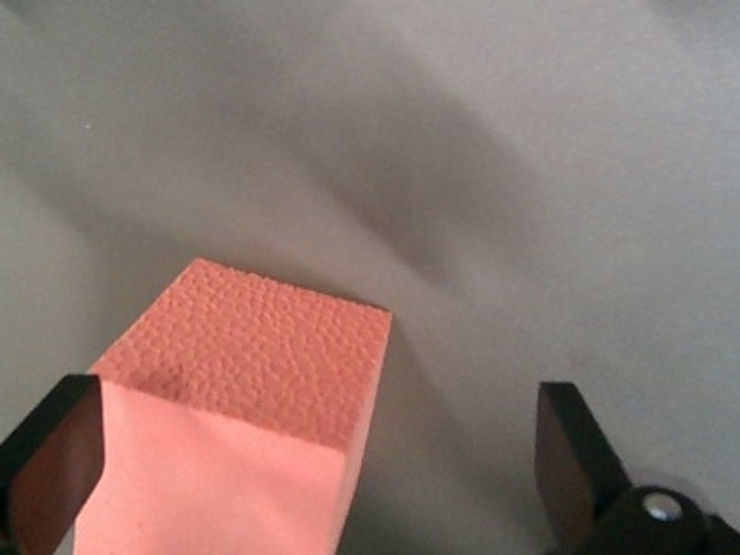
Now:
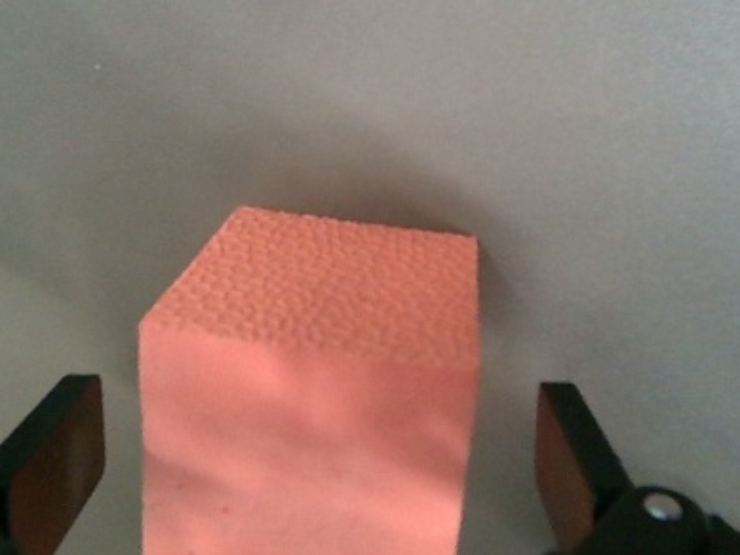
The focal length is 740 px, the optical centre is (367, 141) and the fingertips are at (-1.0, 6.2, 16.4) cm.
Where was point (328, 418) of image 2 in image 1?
[227, 468]
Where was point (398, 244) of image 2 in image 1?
[322, 313]
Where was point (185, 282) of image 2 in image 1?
[131, 336]
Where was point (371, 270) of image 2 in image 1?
[291, 339]
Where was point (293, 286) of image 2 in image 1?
[220, 349]
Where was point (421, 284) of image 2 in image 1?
[328, 358]
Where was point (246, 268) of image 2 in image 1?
[185, 327]
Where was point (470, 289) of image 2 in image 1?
[368, 369]
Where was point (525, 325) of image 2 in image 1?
[432, 396]
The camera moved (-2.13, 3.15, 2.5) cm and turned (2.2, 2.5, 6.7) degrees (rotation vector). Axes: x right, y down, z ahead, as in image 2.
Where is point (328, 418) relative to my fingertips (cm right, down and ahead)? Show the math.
Same point in image 1: (227, 468)
Lens distortion: small
Corrected for the turn = (227, 468) rotated by (-2.2, -2.5, -6.7) degrees = (232, 522)
Shift in y = 522 - 418 = 104 px
Pixels from centre = 522 - 141 = 381 px
Depth = (focal length × move down - pixels from centre × move ahead) / shift = (740 × 3.15 - 381 × 2.5) / 104 = (2331 - 952.5) / 104 = 1378.5 / 104 = 13.3 cm
Right of the camera = (x - centre x) × depth / focal length = (328 - 367) × 13.3 / 740 = -0.7 cm
Down from the camera = (y - centre y) × depth / focal length = (418 - 141) × 13.3 / 740 = 5.0 cm
From the fingertips = (right, down, depth) - fingertips = (-0.7, 5.0, 13.3) - (-1.0, 6.2, 16.4) = (0.3, -1.2, -3.1) cm
Between the fingers? maybe
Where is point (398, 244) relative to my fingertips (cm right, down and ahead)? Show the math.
Same point in image 1: (322, 313)
Lens distortion: small
Corrected for the turn = (322, 313) rotated by (-2.2, -2.5, -6.7) degrees = (311, 350)
Shift in y = 350 - 244 = 106 px
Pixels from centre = 350 - 141 = 209 px
Depth = (focal length × move down - pixels from centre × move ahead) / shift = (740 × 3.15 - 209 × 2.5) / 106 = (2331 - 522.5) / 106 = 1808.5 / 106 = 17.1 cm
Right of the camera = (x - centre x) × depth / focal length = (398 - 367) × 17.1 / 740 = 0.7 cm
Down from the camera = (y - centre y) × depth / focal length = (244 - 141) × 17.1 / 740 = 2.4 cm
From the fingertips = (right, down, depth) - fingertips = (0.7, 2.4, 17.1) - (-1.0, 6.2, 16.4) = (1.7, -3.8, 0.7) cm
Between the fingers? no
